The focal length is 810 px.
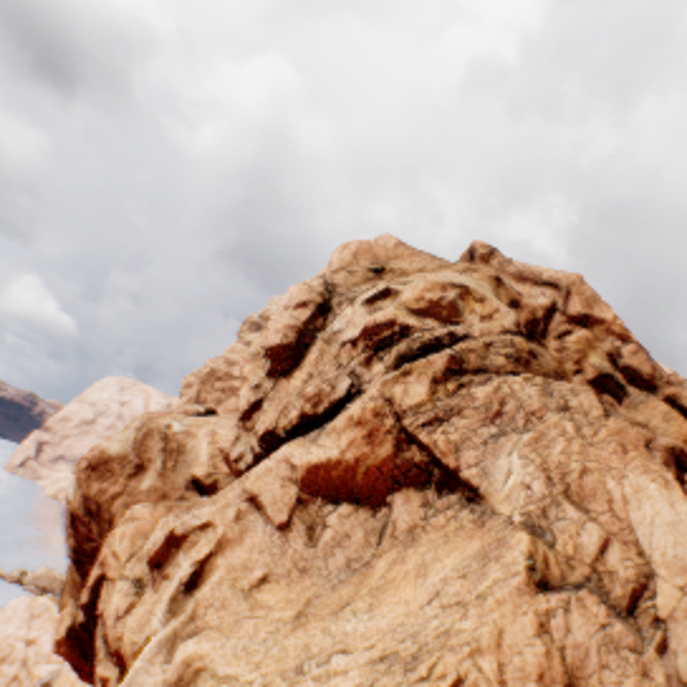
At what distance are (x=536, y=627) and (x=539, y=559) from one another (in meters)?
2.38

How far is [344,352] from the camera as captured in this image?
31.2 metres

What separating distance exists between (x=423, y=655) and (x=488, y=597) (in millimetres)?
2759

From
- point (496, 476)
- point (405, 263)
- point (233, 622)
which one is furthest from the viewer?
point (405, 263)

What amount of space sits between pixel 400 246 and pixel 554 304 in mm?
7694

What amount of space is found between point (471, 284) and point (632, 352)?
8.91 meters

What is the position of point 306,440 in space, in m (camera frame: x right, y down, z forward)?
(-1.22, 3.64, 29.50)

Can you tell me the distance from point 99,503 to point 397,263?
21948 millimetres

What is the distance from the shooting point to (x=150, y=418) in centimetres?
4615

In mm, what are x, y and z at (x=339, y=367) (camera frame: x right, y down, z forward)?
(-31, 1031, 31099)

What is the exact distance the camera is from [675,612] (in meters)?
26.6

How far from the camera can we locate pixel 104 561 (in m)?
33.1

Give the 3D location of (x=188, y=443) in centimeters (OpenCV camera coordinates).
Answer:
(-796, 538, 4295)

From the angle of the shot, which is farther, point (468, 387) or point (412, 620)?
point (468, 387)

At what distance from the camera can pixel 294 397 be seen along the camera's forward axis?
3146 centimetres

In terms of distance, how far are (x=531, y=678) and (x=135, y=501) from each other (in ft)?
87.2

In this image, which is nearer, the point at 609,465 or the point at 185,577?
the point at 185,577

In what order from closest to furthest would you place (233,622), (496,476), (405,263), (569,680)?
(569,680), (233,622), (496,476), (405,263)

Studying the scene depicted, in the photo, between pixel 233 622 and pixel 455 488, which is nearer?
pixel 233 622

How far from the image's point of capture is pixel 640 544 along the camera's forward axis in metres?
27.6

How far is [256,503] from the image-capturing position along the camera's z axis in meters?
28.4

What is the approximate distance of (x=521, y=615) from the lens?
24069mm

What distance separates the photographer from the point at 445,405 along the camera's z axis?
29.4m
